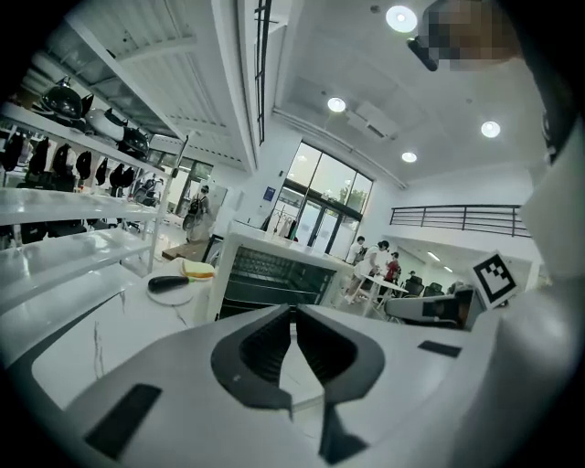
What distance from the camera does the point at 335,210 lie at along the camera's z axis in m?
5.204

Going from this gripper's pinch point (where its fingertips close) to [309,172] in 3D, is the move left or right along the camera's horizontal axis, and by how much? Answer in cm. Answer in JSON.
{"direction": "right", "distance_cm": 66.4}

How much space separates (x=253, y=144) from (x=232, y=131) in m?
0.907

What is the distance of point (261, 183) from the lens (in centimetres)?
442.8

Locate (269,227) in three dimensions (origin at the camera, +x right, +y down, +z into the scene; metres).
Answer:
(-0.762, -0.326, 4.657)

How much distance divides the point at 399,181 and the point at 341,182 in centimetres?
264.8

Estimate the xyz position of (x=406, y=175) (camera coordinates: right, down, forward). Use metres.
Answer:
(4.764, -2.529, 4.485)

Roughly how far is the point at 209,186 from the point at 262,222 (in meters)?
2.049

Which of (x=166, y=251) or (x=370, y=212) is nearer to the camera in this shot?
(x=166, y=251)

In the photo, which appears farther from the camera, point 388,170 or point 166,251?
point 388,170

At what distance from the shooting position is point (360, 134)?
392.8 cm

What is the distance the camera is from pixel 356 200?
527.0cm

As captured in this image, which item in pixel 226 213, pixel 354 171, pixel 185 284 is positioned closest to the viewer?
pixel 185 284

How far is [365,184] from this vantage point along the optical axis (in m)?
5.303

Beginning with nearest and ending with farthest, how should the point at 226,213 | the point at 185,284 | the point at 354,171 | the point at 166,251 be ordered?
the point at 185,284 < the point at 166,251 < the point at 226,213 < the point at 354,171

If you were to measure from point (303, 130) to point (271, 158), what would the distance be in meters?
1.681

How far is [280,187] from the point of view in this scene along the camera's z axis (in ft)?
15.064

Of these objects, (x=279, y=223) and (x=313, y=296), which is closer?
(x=313, y=296)

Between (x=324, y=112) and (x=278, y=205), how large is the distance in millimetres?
3693

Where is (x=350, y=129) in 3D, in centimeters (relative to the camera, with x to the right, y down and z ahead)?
(206.4, -376.5, 389.6)

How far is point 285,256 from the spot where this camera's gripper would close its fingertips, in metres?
0.235

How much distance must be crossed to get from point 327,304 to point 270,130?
5.622 m

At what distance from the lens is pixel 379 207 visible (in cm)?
509.3

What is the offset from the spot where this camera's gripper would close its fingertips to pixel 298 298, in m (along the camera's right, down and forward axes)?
(0.021, 0.205, 0.438)

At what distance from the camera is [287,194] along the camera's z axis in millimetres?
4765

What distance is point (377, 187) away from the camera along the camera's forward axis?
16.662 feet

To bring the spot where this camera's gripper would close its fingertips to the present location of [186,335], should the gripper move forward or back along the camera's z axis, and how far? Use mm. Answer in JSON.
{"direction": "back", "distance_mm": 57}
